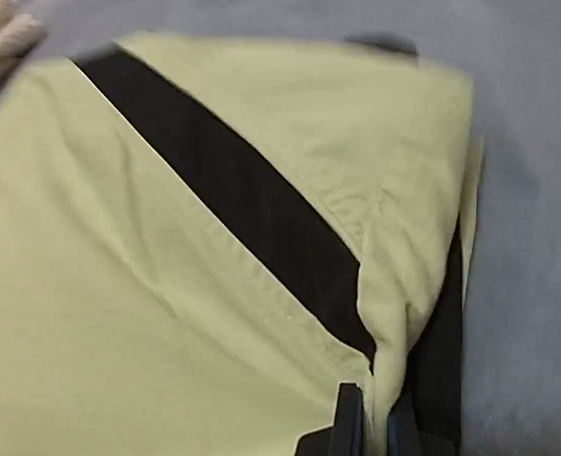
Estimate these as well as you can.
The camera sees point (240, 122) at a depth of 15.0 cm.
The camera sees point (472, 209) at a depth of 15.5 cm.
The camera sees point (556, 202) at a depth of 14.8 cm.
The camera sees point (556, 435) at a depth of 9.8 cm.
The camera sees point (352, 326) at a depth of 10.7 cm.
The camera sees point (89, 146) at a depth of 16.4 cm.
